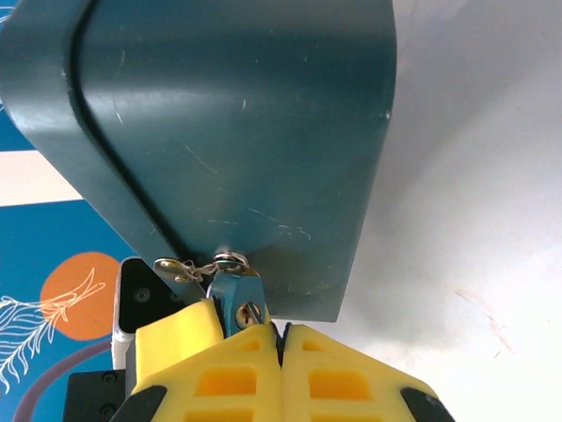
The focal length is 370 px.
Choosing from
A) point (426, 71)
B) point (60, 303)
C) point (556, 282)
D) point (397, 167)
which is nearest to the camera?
point (556, 282)

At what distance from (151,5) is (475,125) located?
0.134 metres

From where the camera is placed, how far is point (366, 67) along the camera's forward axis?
63 mm

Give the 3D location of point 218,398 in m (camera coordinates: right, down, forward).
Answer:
(-0.010, 0.031, 0.060)

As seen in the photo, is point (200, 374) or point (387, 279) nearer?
point (200, 374)

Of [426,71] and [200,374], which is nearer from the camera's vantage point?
[200,374]

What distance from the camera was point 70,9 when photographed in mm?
68

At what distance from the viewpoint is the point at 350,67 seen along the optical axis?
0.063 metres

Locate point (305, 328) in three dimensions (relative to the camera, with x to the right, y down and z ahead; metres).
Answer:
(0.006, 0.028, 0.087)

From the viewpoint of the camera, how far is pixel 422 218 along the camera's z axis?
18.8 cm

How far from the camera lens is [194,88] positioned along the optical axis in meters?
0.066

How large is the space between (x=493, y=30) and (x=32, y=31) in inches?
5.97

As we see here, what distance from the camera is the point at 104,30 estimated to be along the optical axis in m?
0.067

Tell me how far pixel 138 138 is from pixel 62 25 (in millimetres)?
23

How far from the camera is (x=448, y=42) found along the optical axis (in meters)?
0.161

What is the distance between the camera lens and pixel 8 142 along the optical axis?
0.691 metres

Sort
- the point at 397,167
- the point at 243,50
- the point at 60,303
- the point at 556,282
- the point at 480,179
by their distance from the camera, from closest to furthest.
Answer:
the point at 243,50 → the point at 556,282 → the point at 480,179 → the point at 397,167 → the point at 60,303

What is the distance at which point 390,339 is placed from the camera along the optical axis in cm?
22.3

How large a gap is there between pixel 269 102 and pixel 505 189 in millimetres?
119

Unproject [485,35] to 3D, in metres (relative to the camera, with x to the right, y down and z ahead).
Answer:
(0.080, -0.069, 0.144)

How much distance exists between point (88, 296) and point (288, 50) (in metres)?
0.740
